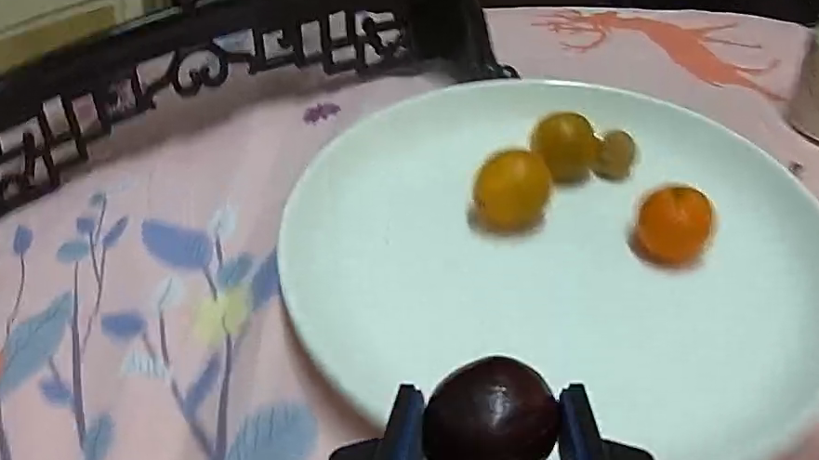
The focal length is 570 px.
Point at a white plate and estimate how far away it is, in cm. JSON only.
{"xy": [413, 307], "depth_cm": 23.5}
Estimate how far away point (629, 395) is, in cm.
20.7
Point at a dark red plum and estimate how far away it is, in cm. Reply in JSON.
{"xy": [490, 424], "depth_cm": 11.0}
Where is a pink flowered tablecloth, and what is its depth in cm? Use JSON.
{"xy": [51, 400], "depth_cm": 18.7}
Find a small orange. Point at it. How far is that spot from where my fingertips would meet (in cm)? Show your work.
Where the fingertips would meet: pixel (487, 403), depth ≈ 13.1 cm
Small orange: pixel (675, 222), depth ≈ 24.5 cm
Forward = object depth - fingertip depth = 24.5 - 13.1 = 11.4 cm
Right of the fingertips ≈ 8.3 cm
Down from the fingertips ≈ -4.9 cm
Straight-line distance = √(forward² + right² + down²) = √(11.4² + 8.3² + (-4.9)²) = 14.9 cm
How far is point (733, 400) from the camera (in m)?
0.20
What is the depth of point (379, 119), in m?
0.29
